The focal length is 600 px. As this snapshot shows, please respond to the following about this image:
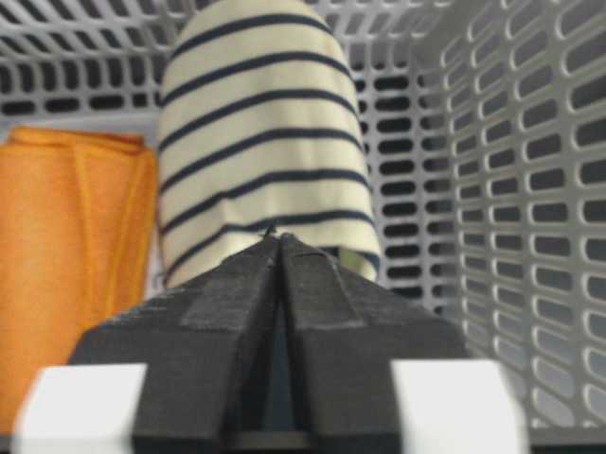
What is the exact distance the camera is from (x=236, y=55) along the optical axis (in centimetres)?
27.7

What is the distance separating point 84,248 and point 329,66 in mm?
151

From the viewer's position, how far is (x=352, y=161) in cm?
27.4

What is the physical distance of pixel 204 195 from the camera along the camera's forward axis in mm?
273

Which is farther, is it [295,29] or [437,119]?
[437,119]

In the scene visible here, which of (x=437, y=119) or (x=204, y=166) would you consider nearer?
(x=204, y=166)

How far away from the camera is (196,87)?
282 mm

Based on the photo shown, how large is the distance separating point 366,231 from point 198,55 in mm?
114

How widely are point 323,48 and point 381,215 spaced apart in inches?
5.87

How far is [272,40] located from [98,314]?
0.16 m

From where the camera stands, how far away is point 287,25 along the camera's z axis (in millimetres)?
280

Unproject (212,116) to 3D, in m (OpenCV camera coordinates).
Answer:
(-0.036, -0.049, 0.276)

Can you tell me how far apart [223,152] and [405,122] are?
0.17 meters

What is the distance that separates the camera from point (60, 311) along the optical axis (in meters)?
0.30

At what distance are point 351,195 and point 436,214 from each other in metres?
0.16

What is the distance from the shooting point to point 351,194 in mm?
266

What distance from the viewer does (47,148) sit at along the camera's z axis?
0.977 ft

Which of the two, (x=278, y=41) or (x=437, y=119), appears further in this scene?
(x=437, y=119)

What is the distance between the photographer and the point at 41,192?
296 mm

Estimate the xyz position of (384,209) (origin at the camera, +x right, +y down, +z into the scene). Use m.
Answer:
(0.063, -0.009, 0.411)

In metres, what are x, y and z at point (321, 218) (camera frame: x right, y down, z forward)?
(0.013, -0.002, 0.259)
